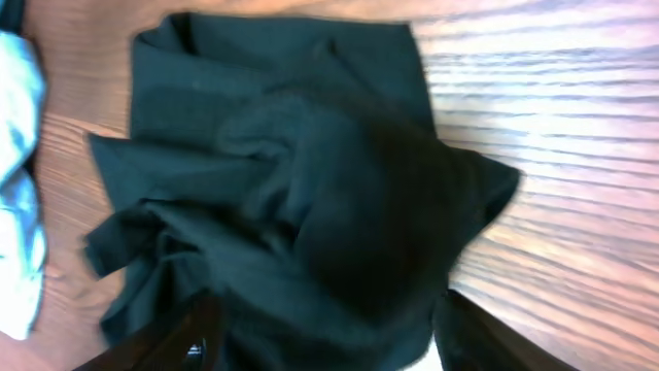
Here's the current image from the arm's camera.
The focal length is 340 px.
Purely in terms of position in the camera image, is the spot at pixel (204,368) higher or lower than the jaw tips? Lower
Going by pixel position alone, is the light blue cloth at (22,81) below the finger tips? No
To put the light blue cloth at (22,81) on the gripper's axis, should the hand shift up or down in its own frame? Up
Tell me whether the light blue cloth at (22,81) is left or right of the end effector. Left
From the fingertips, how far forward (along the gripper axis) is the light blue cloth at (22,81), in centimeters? 24.8 cm
